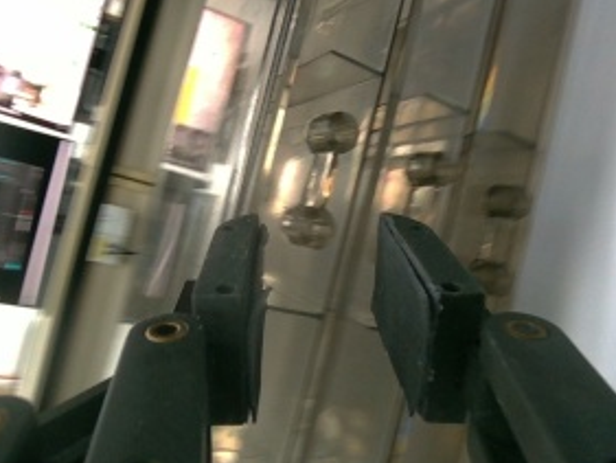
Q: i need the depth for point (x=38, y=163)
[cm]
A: 146.2 cm
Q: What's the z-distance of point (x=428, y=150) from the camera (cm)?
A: 14.4 cm
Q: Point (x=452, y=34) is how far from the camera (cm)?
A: 14.7 cm
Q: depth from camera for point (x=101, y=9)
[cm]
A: 135.8 cm
